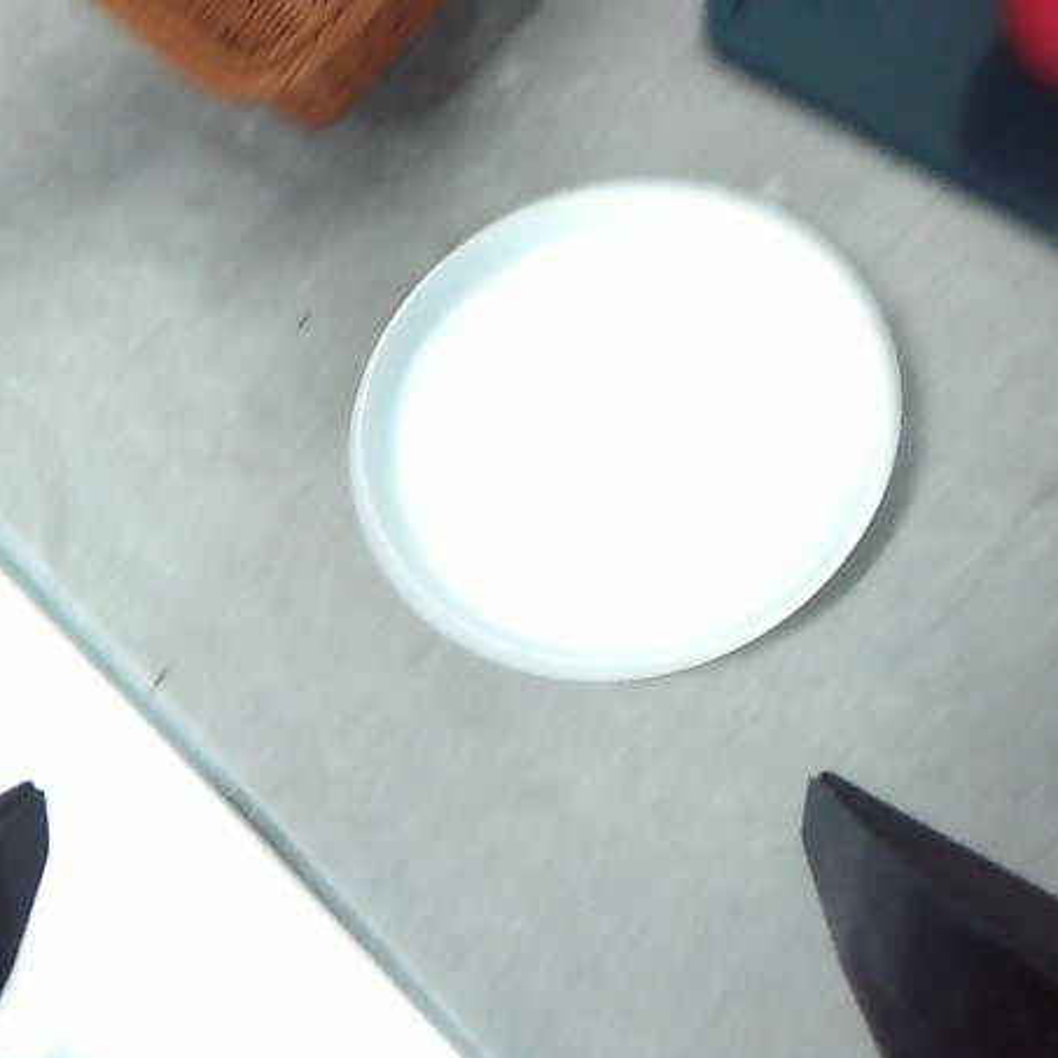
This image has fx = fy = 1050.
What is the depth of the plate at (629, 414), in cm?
36.0
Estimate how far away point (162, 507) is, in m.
0.43
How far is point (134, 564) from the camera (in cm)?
42.1
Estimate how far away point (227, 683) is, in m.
0.40
